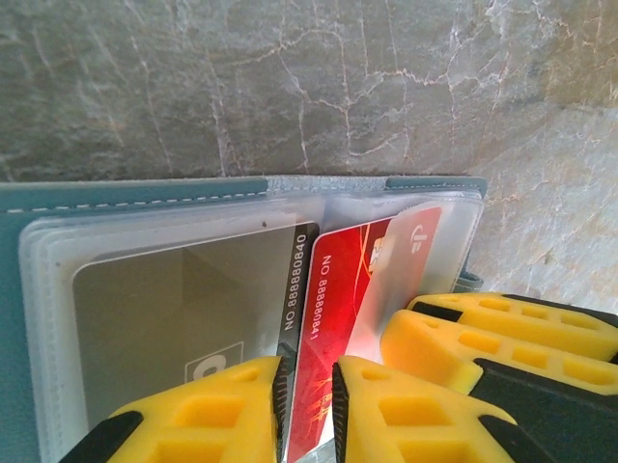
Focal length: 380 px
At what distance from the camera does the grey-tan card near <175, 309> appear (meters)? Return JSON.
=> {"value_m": 0.078}
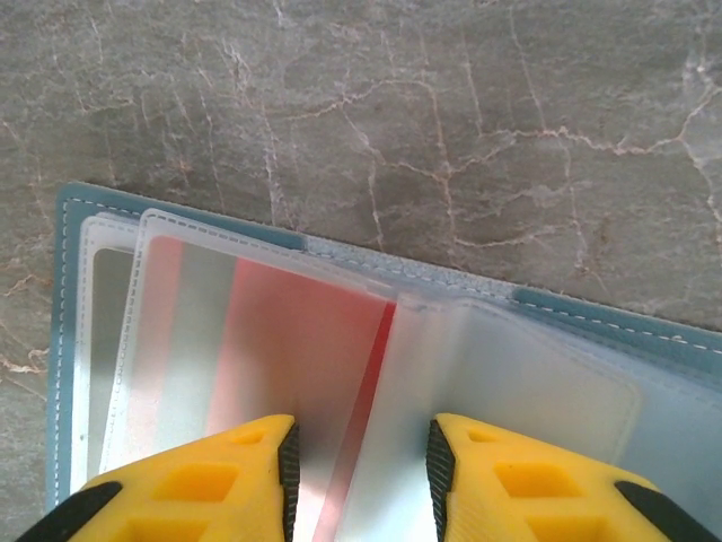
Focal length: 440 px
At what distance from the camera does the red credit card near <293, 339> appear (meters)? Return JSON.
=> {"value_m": 0.090}
